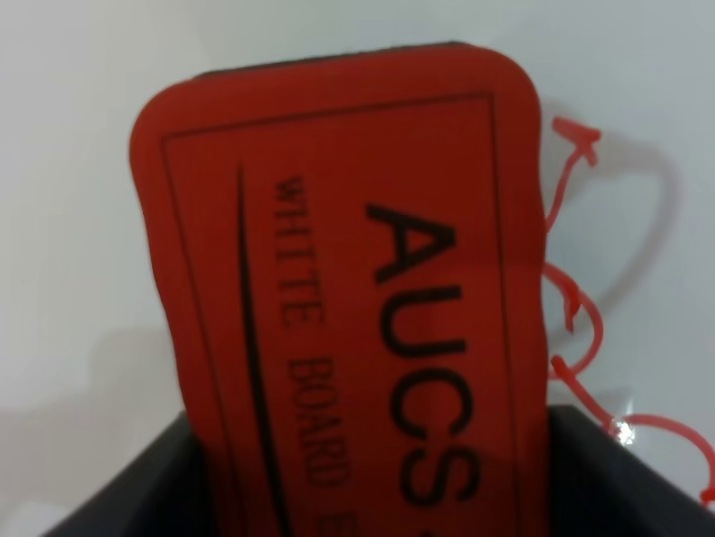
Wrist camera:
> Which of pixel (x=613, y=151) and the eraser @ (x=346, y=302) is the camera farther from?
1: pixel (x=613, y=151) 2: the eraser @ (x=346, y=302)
1
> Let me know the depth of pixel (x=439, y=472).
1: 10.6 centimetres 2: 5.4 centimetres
1
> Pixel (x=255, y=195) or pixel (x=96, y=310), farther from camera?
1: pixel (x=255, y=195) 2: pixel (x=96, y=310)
2
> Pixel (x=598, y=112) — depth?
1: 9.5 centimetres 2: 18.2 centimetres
2
